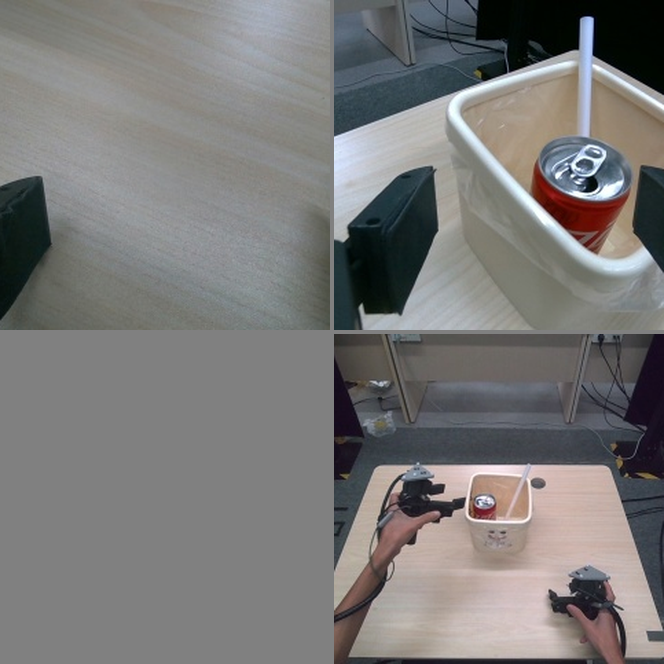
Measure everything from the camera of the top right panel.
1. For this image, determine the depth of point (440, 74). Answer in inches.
64.6
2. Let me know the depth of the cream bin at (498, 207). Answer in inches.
7.0
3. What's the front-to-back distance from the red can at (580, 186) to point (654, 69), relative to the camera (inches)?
31.5
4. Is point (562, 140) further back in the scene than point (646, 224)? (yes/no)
yes
